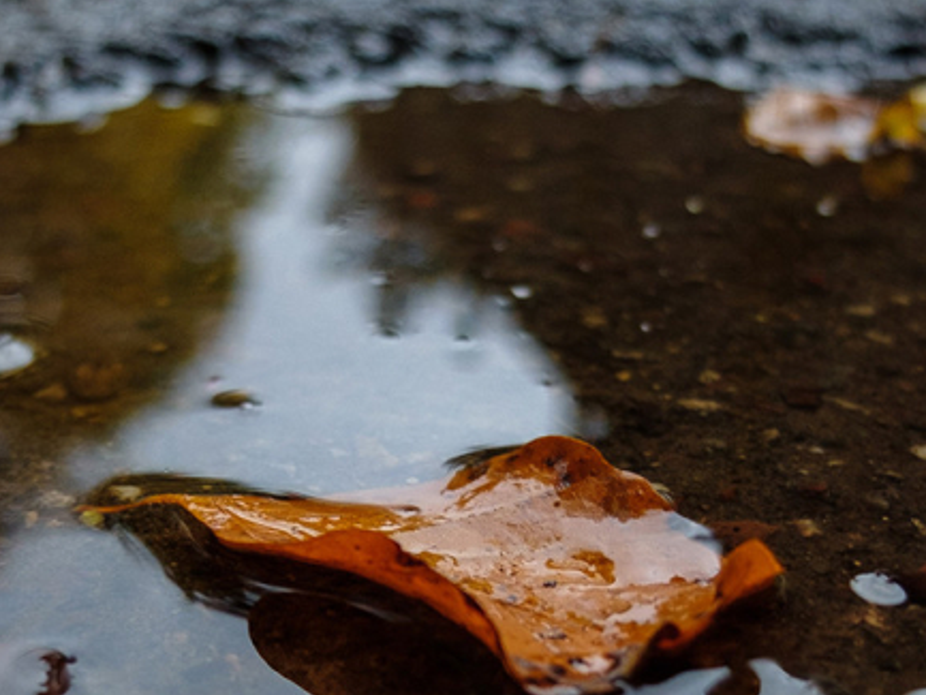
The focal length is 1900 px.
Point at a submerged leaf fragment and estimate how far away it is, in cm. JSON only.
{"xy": [510, 559], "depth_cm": 23.0}
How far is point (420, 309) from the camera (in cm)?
30.5
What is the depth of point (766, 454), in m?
0.266
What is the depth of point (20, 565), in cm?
24.3
